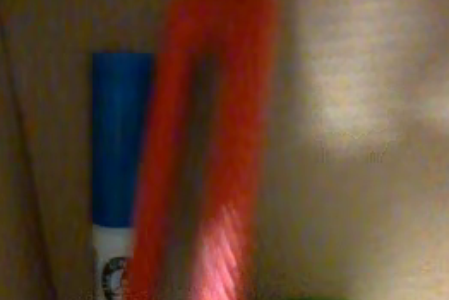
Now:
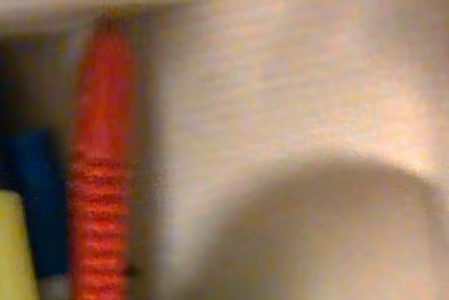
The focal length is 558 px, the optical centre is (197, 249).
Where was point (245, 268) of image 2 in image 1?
[322, 242]
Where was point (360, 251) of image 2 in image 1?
[448, 240]
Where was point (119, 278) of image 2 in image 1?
moved
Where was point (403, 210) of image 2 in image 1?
out of view
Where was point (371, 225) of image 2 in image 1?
out of view
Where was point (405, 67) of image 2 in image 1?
out of view
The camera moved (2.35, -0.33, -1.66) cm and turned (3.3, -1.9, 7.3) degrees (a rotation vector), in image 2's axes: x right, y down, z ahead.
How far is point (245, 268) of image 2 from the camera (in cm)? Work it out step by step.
Match in image 1: (322, 242)
Lens distortion: small
With the camera's turn undone = (322, 242) rotated by (-3.3, 1.9, -7.3) degrees = (342, 257)
Disparity in x = 342 − 245 = 97 px
Pixels from centre = 342 − 197 = 145 px
Depth = (focal length × move right − pixels from centre × move ahead) ÷ disparity = (558 × 2.35 − 145 × (-1.66)) ÷ 97 = (1311.3 − (-240.7)) ÷ 97 = 1552 ÷ 97 = 16.0 cm
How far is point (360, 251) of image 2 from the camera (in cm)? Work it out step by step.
Match in image 1: (448, 240)
Lens distortion: small
With the camera's turn undone = (448, 240) rotated by (-3.3, 1.9, -7.3) degrees = (469, 239)
Disparity in x = 469 − 360 = 109 px
Pixels from centre = 469 − 197 = 272 px
Depth = (focal length × move right − pixels from centre × move ahead) ÷ disparity = (558 × 2.35 − 272 × (-1.66)) ÷ 109 = (1311.3 − (-451.52)) ÷ 109 = 1762.82 ÷ 109 = 16.2 cm
